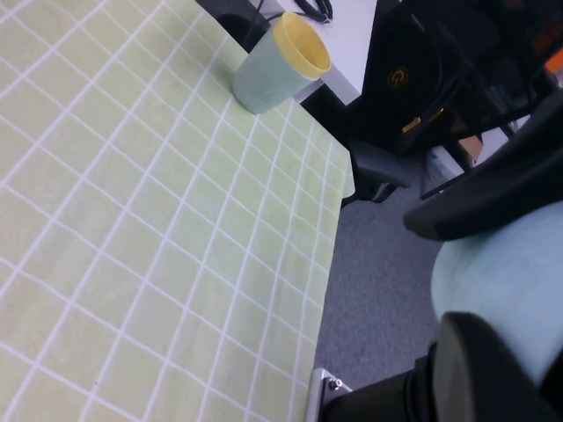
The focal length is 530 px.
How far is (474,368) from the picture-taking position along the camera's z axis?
0.088 metres

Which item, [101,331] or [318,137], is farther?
[318,137]

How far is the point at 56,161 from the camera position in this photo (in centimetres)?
37.7

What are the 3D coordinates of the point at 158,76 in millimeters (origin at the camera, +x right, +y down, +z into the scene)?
(-115, -130, 497)

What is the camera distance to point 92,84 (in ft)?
1.432

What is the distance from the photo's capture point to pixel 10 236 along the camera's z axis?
1.070 ft

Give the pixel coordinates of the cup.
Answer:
[501,281]

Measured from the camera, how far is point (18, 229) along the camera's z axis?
33.2cm

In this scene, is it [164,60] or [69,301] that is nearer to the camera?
[69,301]

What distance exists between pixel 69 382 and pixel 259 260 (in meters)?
0.206

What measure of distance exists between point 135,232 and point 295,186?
226 mm

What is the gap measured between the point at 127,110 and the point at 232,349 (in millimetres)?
216

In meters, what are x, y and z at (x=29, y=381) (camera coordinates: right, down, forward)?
(-0.138, 0.090, 0.293)

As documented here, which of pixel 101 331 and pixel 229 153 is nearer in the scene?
pixel 101 331

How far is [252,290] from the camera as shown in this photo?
1.479 ft

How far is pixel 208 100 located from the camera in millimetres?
534

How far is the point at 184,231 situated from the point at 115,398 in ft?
0.479

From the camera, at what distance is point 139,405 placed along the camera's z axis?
0.331m
